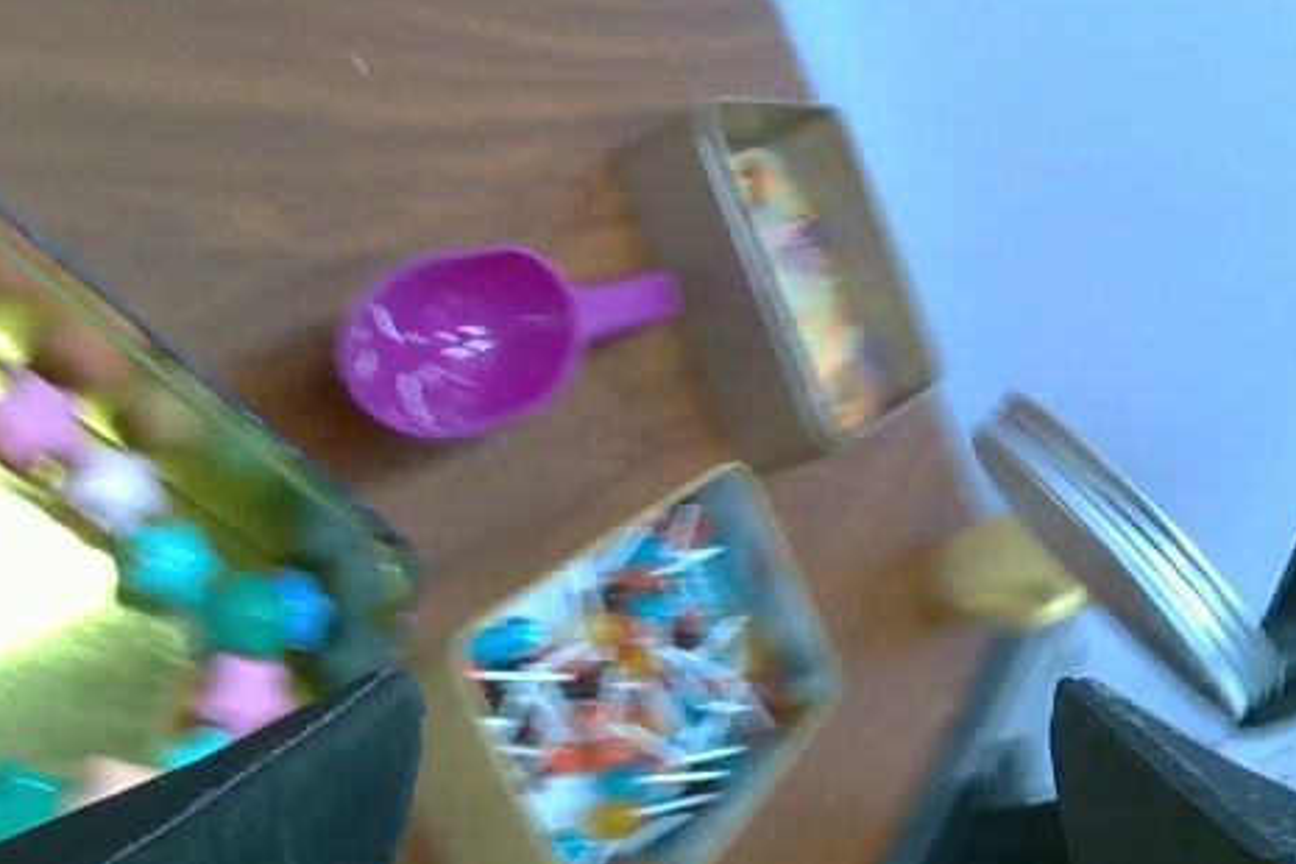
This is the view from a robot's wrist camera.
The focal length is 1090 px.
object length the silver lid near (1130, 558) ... 82 mm
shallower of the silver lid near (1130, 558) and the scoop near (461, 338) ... the silver lid
